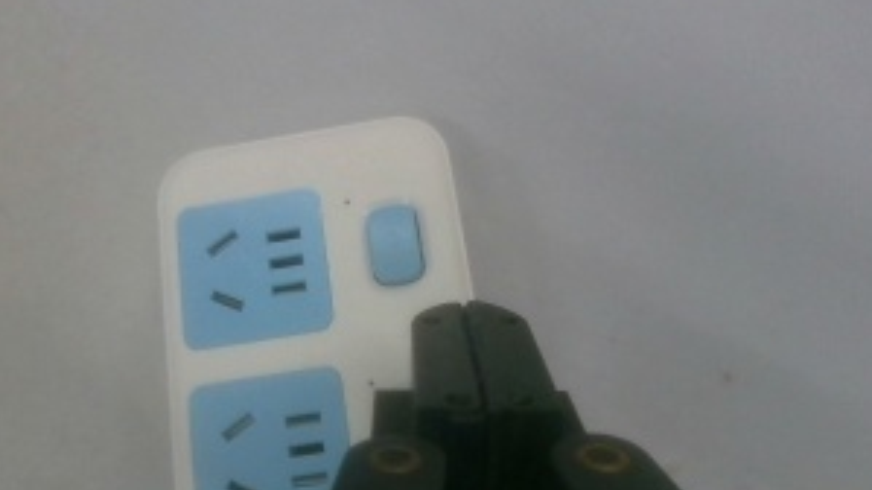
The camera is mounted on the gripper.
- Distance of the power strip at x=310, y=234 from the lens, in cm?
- ~14.3cm
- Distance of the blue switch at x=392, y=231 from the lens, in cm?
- ~14.1cm
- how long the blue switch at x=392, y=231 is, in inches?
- ~0.7in
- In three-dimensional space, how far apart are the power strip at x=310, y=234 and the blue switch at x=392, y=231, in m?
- ~0.019m
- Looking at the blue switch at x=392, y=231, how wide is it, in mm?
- ~11mm
